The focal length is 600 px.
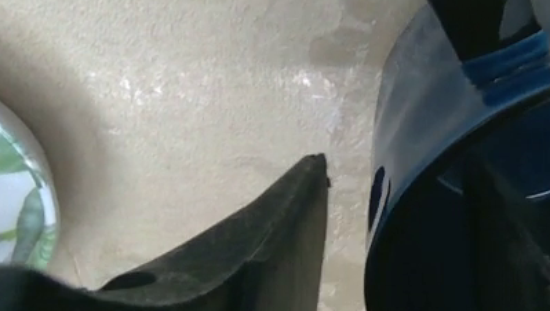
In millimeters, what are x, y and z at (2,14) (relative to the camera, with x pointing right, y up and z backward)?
(-75, 40, -184)

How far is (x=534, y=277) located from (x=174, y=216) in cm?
15.7

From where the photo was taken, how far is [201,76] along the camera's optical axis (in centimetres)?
18.5

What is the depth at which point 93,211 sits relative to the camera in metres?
0.218

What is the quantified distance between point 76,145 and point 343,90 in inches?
3.40

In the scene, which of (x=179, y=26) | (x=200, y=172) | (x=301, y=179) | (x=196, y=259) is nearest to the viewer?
(x=196, y=259)

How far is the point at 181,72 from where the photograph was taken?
7.30 inches

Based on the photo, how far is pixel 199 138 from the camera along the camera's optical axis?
19.7 cm

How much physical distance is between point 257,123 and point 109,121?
0.045 metres

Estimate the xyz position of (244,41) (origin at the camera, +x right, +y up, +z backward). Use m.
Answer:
(-0.008, 0.033, -0.177)

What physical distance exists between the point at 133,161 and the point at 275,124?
1.89 inches

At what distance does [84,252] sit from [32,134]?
5.2cm

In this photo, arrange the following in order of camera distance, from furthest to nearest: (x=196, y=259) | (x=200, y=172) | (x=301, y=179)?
(x=200, y=172)
(x=301, y=179)
(x=196, y=259)

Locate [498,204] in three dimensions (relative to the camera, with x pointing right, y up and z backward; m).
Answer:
(0.037, -0.009, -0.097)

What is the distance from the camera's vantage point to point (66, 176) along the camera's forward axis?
21.2cm

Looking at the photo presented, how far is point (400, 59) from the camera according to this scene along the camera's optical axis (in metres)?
0.146

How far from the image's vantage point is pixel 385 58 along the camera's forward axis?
173mm

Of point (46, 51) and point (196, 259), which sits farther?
point (46, 51)

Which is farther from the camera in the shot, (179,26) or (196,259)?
(179,26)

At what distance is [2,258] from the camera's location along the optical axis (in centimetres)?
22.7

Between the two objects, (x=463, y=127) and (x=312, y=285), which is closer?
(x=463, y=127)

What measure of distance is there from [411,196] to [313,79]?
0.294 ft

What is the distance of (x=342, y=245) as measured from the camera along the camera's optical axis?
8.37 inches
